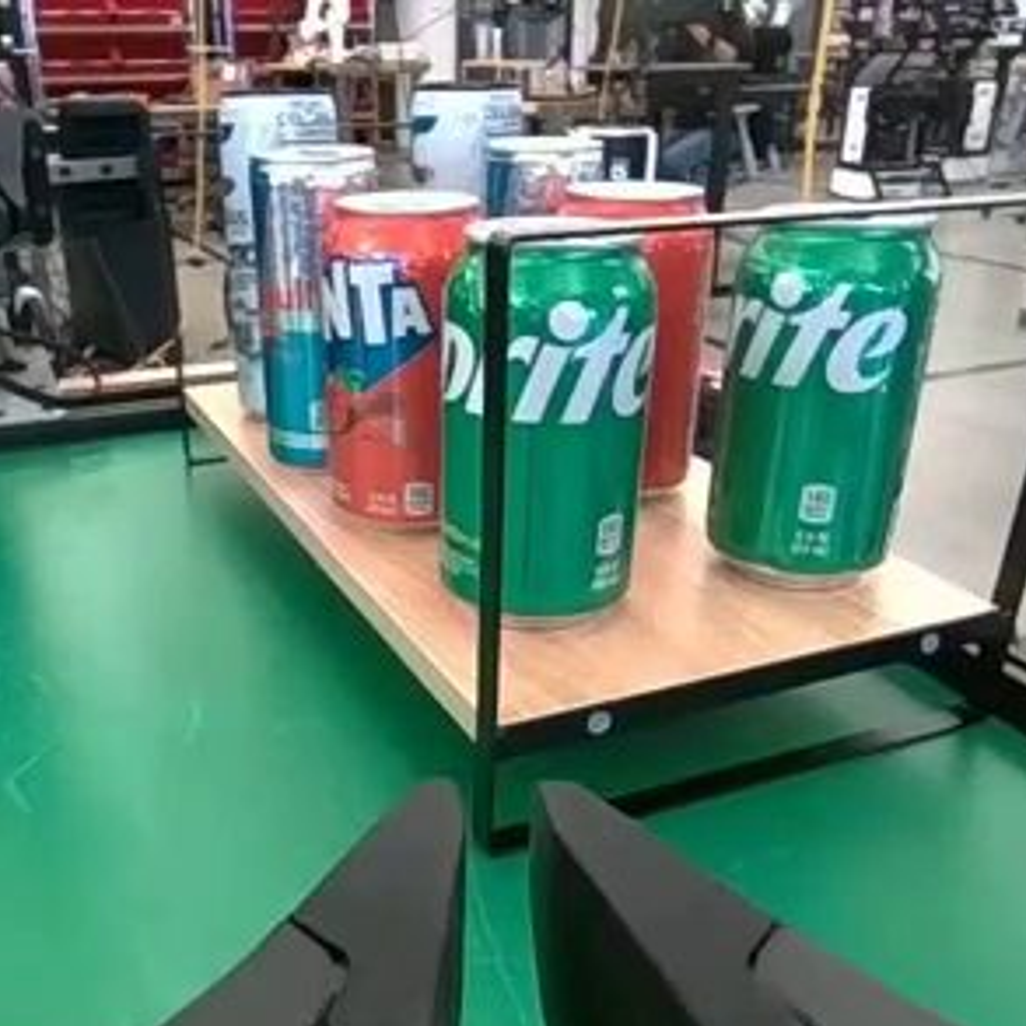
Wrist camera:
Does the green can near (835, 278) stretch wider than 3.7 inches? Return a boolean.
false
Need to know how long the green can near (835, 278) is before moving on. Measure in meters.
0.120 meters
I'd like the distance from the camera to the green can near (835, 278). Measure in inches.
13.7 inches
